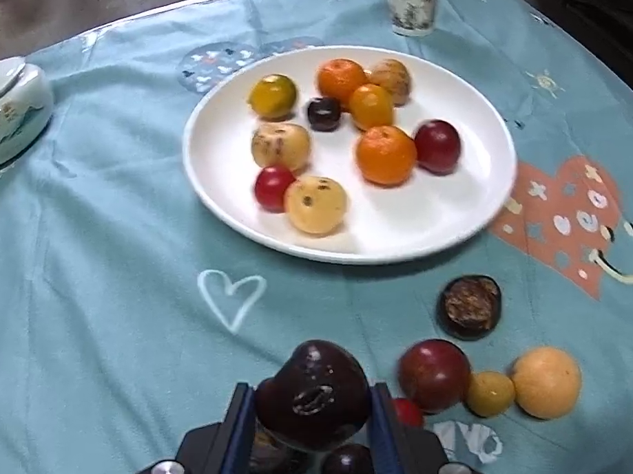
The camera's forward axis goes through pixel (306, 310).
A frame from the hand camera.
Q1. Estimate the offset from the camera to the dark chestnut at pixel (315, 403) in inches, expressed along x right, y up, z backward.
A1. [0.1, -1.2, -4.2]

